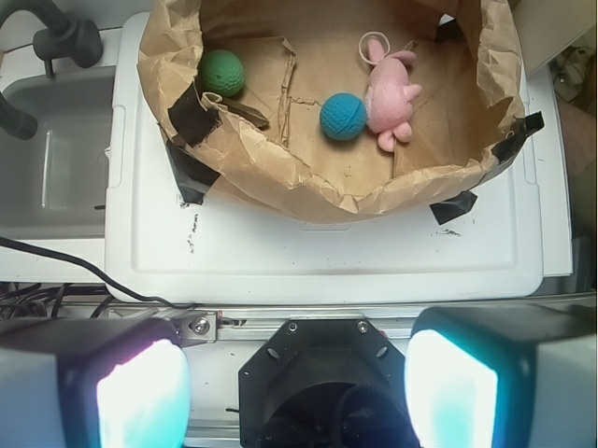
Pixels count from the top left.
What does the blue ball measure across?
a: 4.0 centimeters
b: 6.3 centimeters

a

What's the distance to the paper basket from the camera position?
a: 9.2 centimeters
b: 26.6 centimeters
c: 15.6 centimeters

c

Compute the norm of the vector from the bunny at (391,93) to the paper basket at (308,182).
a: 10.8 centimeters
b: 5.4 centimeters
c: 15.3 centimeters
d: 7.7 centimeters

c

